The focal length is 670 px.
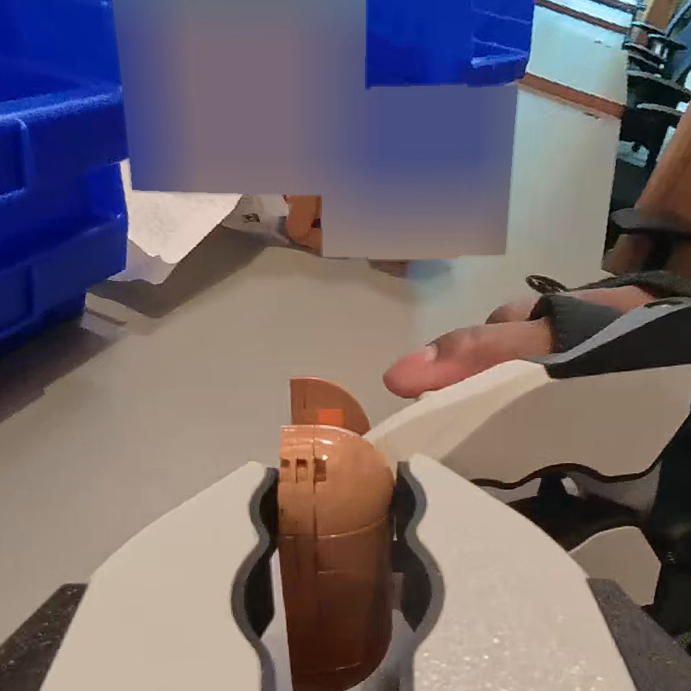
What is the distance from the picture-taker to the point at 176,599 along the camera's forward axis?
3.31 inches

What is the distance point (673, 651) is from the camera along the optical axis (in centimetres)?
7.5

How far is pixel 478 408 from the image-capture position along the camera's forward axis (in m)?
0.150

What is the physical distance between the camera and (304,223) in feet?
1.529

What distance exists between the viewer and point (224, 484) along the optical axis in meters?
0.114

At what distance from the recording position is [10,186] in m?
0.252

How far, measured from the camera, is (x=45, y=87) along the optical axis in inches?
12.32

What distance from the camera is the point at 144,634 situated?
78 mm
